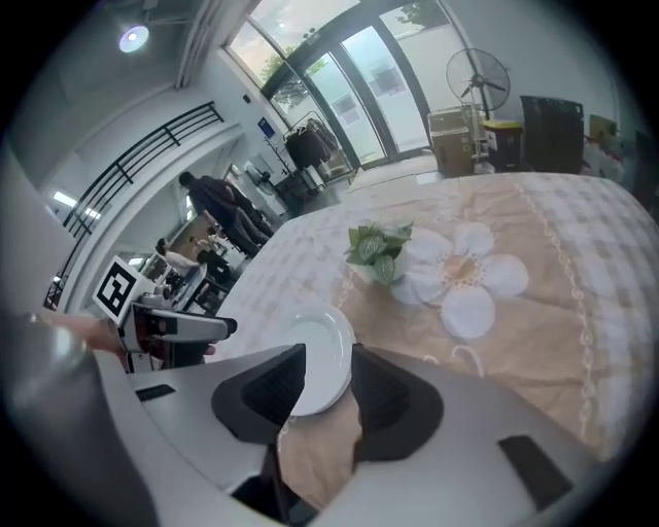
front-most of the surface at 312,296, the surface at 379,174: surface at 312,296
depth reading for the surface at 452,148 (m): 1.31
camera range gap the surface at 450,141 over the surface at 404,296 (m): 1.08
